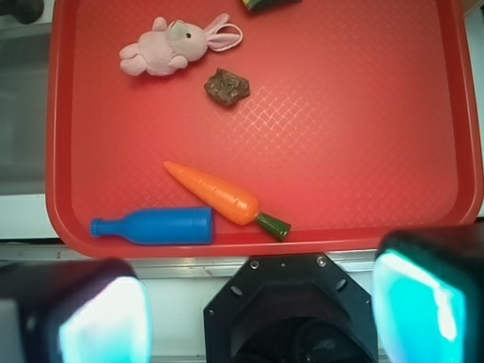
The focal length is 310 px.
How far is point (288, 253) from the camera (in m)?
0.266
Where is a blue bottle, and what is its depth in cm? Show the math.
Position in the image: (152, 226)
Edges: (90, 227), (211, 225)
Size in pixels = √((211 - 90)² + (227 - 225)²) = 121 px
Actual size ≈ 10.3 cm
Depth = focal length × actual size / size in pixels = 310 × 10.3 / 121 = 26.4 cm
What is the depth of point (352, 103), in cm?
29.8
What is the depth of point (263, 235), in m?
0.268
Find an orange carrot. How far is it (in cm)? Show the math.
Position in the image: (234, 202)
Edges: (163, 165), (287, 232)
Size in pixels = √((287 - 163)² + (232 - 165)²) = 141 px
Actual size ≈ 12.4 cm
Depth = focal length × actual size / size in pixels = 310 × 12.4 / 141 = 27.3 cm
